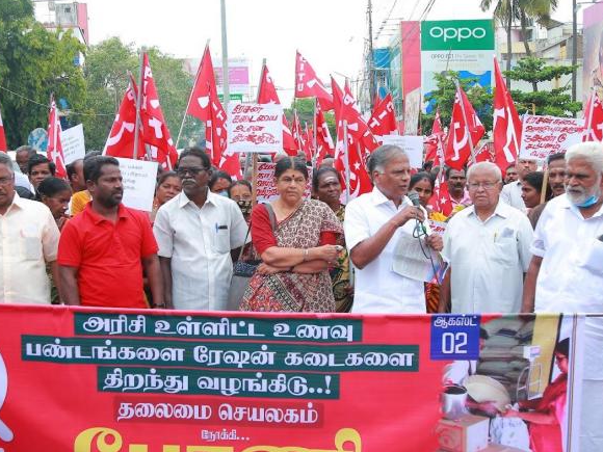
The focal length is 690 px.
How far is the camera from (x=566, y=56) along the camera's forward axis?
42.8 metres

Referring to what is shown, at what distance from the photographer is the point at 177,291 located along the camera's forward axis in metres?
4.67

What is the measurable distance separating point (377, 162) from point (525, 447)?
174 cm

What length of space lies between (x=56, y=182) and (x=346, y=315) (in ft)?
10.9

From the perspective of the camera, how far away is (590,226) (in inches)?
147

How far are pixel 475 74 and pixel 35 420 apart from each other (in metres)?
41.1

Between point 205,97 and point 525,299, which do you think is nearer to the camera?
point 525,299

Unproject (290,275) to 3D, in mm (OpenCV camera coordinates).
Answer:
(-66, 298, 4093)

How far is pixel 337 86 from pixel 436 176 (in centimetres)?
194

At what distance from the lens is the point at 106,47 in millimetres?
49918

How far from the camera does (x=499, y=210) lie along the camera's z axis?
14.3 feet

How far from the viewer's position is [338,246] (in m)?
4.26

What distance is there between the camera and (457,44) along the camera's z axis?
41874mm

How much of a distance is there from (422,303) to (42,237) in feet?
7.67

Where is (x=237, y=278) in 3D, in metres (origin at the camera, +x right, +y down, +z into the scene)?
(-0.44, 0.36, 4.65)

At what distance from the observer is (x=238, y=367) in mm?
3441

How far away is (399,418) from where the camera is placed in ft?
11.2

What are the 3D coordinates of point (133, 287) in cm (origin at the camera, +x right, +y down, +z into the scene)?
(-104, 38, 422)

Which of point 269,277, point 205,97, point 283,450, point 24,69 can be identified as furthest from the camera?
point 24,69

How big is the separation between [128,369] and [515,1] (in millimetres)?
39320

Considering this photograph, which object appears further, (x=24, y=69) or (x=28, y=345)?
(x=24, y=69)

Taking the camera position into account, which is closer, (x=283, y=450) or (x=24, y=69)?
(x=283, y=450)

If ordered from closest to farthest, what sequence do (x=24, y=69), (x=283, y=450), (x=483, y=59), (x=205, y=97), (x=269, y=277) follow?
(x=283, y=450)
(x=269, y=277)
(x=205, y=97)
(x=24, y=69)
(x=483, y=59)
